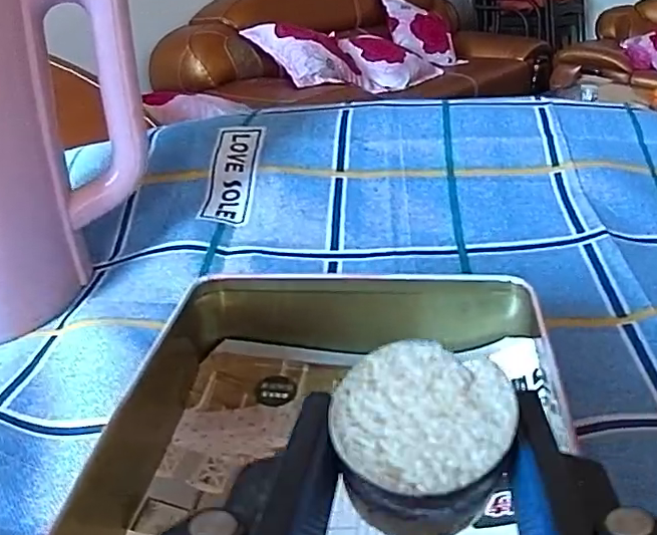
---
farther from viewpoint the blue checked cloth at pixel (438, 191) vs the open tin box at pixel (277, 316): The blue checked cloth.
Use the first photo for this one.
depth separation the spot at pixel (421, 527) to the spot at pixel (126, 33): 9 inches.
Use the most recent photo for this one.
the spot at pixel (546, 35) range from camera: 139 inches.
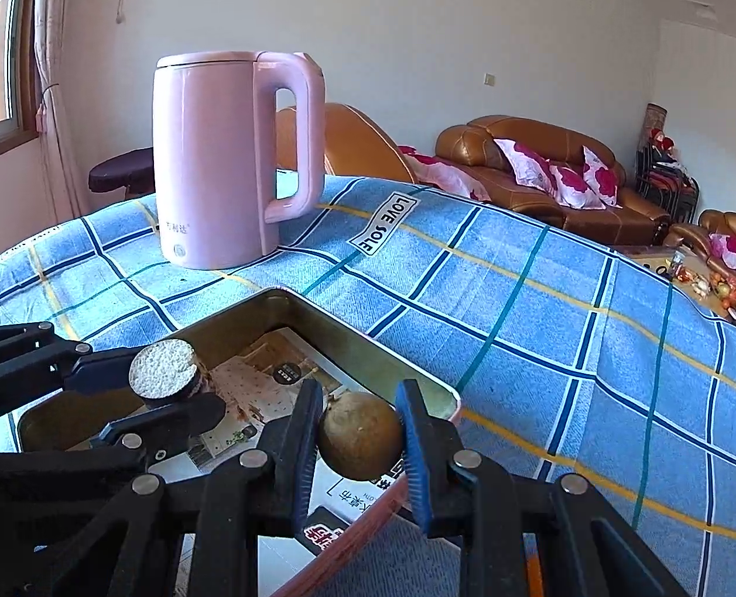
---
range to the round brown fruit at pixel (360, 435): 4 inches.
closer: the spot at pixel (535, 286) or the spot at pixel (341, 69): The spot at pixel (535, 286).
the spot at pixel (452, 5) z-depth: 71 inches.
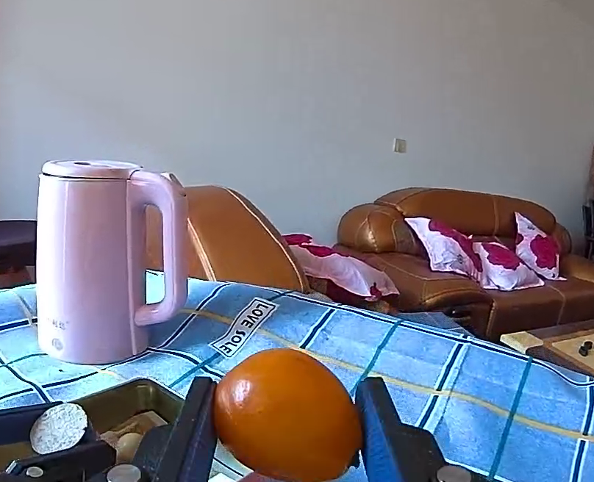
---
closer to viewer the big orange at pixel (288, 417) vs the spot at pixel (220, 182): The big orange at pixel (288, 417).
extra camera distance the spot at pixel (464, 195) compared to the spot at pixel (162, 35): 30 inches.
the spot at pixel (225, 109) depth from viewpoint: 93 inches.
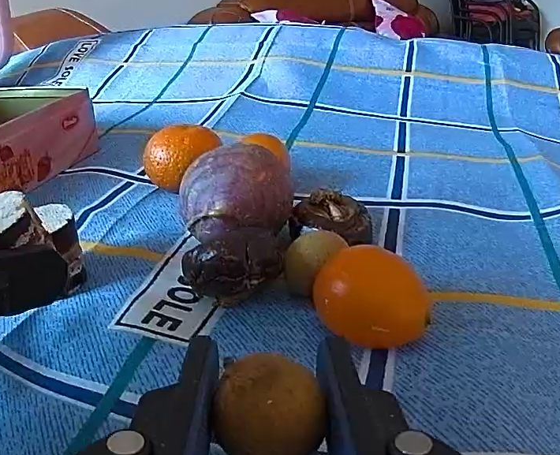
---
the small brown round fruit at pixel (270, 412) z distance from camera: 4 inches.
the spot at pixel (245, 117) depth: 15 inches.
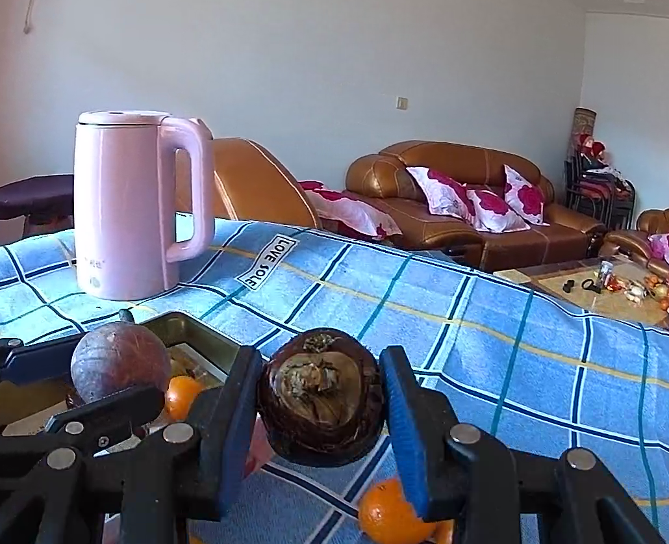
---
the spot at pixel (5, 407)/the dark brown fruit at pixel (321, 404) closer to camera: The dark brown fruit at pixel (321, 404).
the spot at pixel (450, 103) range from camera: 112 inches.
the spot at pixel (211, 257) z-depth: 21 inches.
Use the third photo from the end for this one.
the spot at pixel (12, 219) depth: 79 inches.
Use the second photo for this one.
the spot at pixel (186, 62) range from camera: 9 inches.
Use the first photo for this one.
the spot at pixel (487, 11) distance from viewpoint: 146 inches.
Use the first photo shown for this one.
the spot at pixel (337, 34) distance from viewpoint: 108 inches.
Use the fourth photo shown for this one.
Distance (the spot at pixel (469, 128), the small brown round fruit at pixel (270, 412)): 13 inches.
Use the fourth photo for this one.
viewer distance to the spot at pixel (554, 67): 16 inches.
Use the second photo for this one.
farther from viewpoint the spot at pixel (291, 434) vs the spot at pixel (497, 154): The spot at pixel (497, 154).
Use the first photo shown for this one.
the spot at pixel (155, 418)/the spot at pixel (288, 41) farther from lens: The spot at pixel (288, 41).
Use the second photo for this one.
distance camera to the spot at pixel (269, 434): 4 inches.
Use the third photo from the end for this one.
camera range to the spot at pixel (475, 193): 117 inches.
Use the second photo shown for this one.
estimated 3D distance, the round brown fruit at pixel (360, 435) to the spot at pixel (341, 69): 91 inches.
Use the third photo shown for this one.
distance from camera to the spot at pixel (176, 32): 85 inches.
